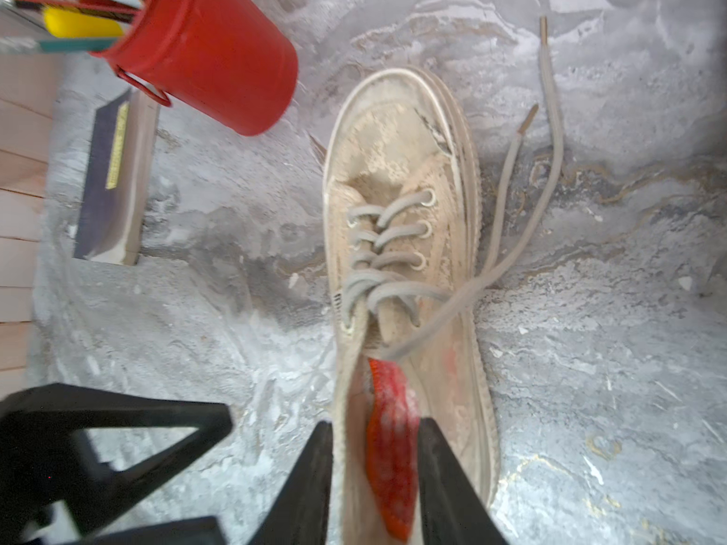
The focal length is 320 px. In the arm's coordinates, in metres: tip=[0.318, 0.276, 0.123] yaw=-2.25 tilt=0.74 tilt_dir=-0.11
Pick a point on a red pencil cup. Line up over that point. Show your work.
Red pencil cup: at (202, 45)
Going straight down, the gripper lands at: (379, 438)
Gap right in the image ≈ -0.146 m
Gap up in the image ≈ 0.197 m
Image right, in the arm's axes = (cos(yaw), sin(yaw)) = (cos(-2.25), sin(-2.25)) = (-0.628, -0.778)
Image up, in the arm's axes = (-sin(yaw), cos(yaw)) = (0.778, -0.628)
Move = gap right · image right + gap up · image up = -0.146 · (-0.628, -0.778) + 0.197 · (0.778, -0.628) = (0.245, -0.010) m
New position = tip + move = (0.318, 0.276) + (0.245, -0.010) = (0.563, 0.266) m
Distance to move = √(0.245² + (-0.010)²) = 0.245 m
Lined up before moving (within 0.02 m)? 0.245 ≥ 0.02, so no
